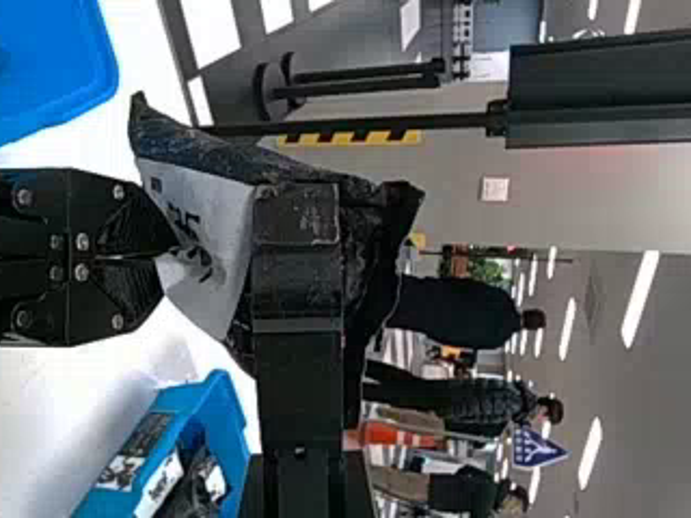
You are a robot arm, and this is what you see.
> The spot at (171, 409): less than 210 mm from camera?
No.
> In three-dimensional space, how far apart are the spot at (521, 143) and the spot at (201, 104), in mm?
~1236 mm.
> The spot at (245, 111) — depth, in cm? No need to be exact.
~224 cm.
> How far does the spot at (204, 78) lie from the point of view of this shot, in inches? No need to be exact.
~74 in.
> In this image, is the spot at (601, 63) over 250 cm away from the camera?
No.
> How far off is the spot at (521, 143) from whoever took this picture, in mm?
~1653 mm.
